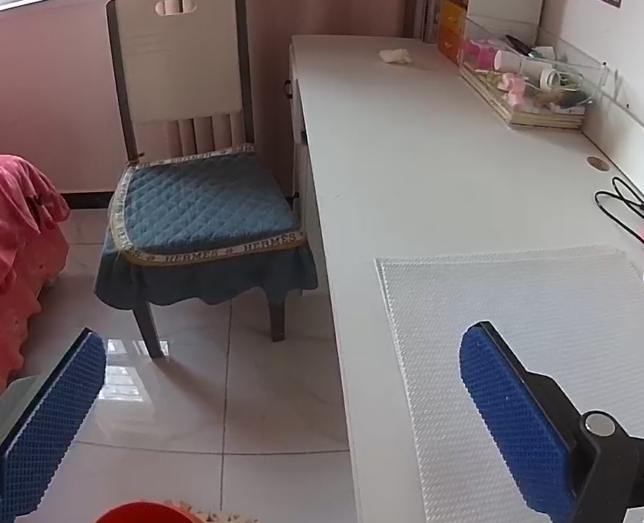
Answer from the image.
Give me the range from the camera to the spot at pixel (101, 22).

1124 mm

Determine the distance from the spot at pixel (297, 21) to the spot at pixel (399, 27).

298 mm

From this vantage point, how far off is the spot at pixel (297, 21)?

1143 mm

